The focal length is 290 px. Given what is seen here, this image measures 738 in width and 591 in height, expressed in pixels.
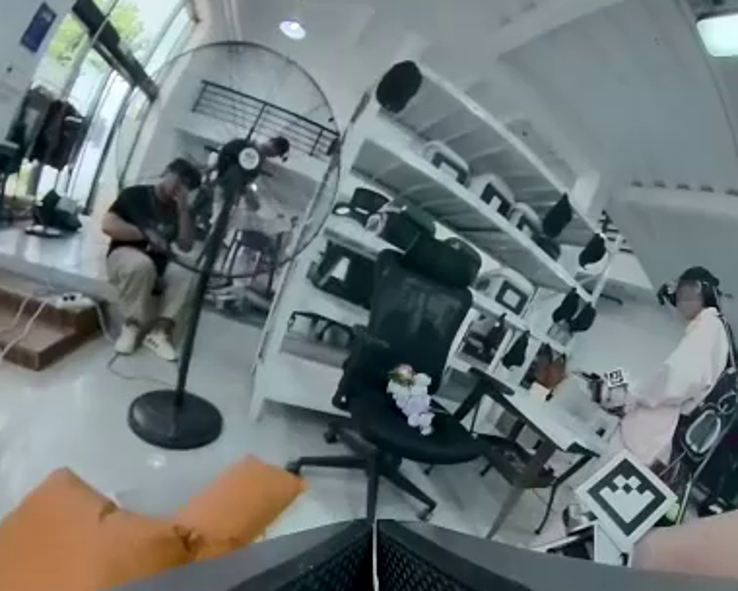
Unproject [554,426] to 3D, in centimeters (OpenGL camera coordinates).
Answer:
(76.0, -49.4, -98.0)

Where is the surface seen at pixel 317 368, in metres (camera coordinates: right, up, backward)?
(-0.352, -0.483, -1.921)

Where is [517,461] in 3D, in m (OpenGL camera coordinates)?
(0.813, -0.855, -1.292)

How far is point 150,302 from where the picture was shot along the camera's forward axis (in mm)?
1499

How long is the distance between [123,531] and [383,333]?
1083mm

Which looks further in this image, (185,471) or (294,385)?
(294,385)

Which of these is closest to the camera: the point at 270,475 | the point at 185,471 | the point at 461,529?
the point at 270,475

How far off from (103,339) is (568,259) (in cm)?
334.0

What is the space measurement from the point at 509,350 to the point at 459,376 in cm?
75.5

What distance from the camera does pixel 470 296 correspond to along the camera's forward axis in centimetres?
141.7

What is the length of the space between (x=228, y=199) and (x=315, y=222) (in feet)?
1.082

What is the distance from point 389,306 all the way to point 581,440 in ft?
3.261

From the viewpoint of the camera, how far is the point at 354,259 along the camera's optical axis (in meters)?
2.205

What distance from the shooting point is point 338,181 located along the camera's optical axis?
1.165 m

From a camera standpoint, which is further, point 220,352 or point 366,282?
point 366,282

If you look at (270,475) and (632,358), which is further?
(632,358)

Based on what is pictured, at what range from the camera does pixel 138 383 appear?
3.925ft

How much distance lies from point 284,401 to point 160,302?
0.982 metres

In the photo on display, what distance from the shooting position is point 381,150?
1.346m

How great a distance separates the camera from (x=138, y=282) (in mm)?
1418

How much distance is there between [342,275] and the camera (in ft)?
7.281

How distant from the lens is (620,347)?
404.7cm

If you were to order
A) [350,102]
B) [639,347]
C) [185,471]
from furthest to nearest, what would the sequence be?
[350,102] > [639,347] > [185,471]
